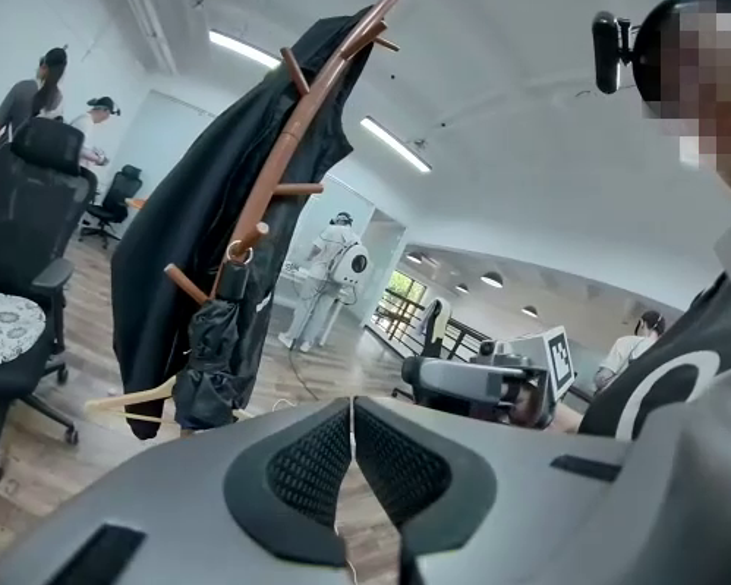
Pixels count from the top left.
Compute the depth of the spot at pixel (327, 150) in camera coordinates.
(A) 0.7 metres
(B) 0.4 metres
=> (B)
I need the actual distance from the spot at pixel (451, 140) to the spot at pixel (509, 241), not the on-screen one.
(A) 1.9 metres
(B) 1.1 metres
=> (A)
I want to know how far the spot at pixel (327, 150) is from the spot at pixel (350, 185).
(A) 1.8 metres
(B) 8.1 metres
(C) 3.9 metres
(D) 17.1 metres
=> (C)
